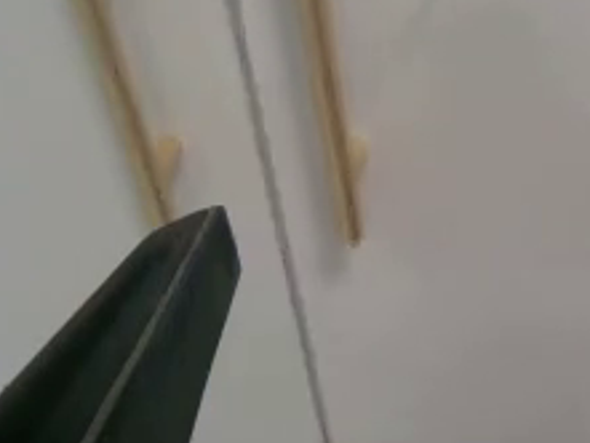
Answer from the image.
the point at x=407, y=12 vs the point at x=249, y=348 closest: point at x=407, y=12
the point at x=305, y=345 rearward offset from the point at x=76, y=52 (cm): 8.7
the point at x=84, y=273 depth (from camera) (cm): 46.1
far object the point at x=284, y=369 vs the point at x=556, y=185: point at x=284, y=369
